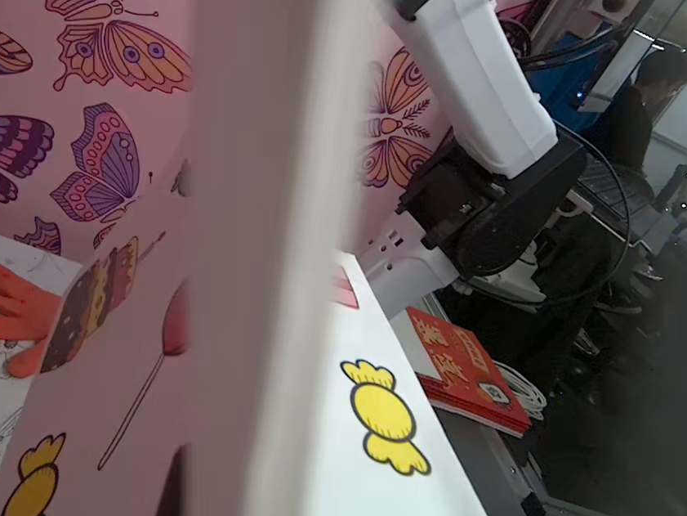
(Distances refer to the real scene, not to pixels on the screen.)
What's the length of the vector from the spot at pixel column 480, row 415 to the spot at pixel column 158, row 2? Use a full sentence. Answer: The vector from the spot at pixel column 480, row 415 to the spot at pixel column 158, row 2 has a length of 73 centimeters.
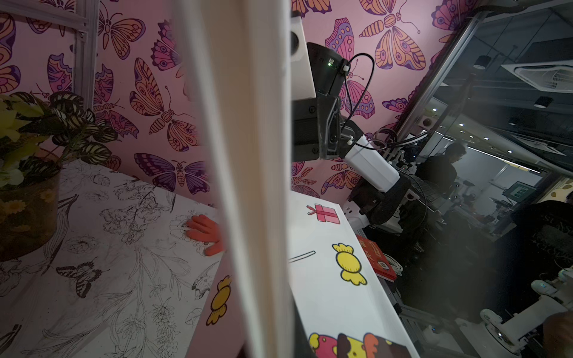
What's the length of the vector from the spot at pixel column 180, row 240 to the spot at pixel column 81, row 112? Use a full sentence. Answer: The vector from the spot at pixel column 180, row 240 to the spot at pixel column 81, row 112 has a length of 37 centimeters.
